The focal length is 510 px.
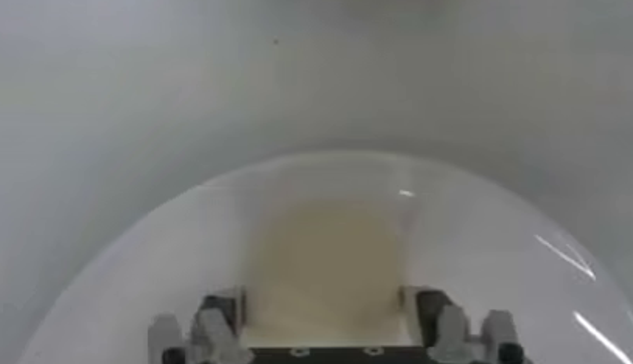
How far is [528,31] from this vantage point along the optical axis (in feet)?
0.853

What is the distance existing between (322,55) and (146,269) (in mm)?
129

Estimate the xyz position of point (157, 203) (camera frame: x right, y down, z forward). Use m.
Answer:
(-0.074, 0.010, 0.238)

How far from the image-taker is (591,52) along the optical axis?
263 mm

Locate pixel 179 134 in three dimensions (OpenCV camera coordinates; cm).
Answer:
(-6.5, -2.2, 24.1)

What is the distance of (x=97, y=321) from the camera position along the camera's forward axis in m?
0.221

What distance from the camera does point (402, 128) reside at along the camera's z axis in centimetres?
25.1

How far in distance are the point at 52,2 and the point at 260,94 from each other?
0.108 metres

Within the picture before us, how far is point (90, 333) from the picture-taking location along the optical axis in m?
0.221

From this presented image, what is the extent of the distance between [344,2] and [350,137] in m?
0.067

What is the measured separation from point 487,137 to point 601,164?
0.060 meters

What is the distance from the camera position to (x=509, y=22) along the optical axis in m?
0.259

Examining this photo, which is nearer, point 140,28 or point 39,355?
point 39,355

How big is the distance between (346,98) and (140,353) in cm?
15.1

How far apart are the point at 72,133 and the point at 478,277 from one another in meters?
0.202

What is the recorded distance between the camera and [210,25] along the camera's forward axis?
244mm

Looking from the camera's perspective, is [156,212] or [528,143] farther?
[528,143]

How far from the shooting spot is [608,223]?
0.259m

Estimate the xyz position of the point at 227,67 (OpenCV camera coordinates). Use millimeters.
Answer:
(-43, -55, 244)

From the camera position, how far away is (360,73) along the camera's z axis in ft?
0.822
